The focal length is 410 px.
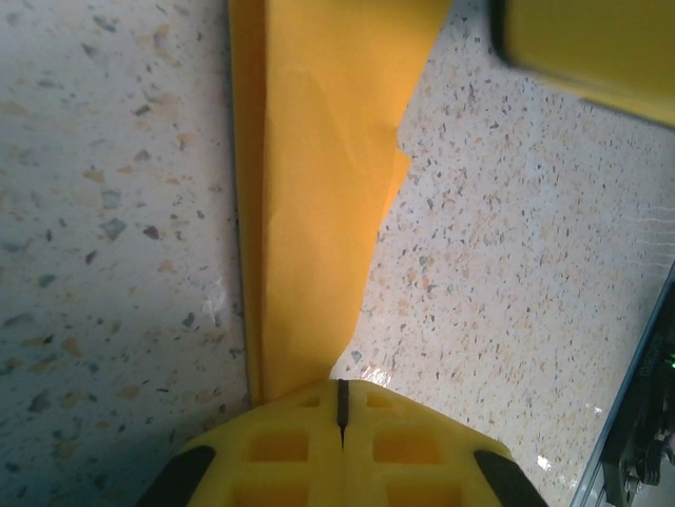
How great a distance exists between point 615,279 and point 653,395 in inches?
4.76

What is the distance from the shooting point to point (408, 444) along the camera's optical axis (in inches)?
2.77

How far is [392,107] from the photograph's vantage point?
0.313 ft

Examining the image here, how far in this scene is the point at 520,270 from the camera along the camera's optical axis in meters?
0.156

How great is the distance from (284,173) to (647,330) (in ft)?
1.165

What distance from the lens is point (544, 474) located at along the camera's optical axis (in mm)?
198

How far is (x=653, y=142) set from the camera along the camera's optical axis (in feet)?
0.887

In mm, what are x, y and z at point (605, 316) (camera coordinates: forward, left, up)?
(238, -157, -37)

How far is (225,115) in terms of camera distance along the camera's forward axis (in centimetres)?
7.2

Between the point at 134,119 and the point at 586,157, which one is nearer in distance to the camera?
the point at 134,119

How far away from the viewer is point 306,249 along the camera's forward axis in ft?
0.271

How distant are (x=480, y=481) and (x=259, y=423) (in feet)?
0.118

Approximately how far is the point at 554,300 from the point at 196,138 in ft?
0.561

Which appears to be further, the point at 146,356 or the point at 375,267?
the point at 375,267

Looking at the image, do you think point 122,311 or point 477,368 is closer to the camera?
point 122,311

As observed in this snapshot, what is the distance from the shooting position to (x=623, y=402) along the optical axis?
28.5 cm

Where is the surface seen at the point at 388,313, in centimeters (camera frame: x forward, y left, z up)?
(10.7, -1.3, -1.6)
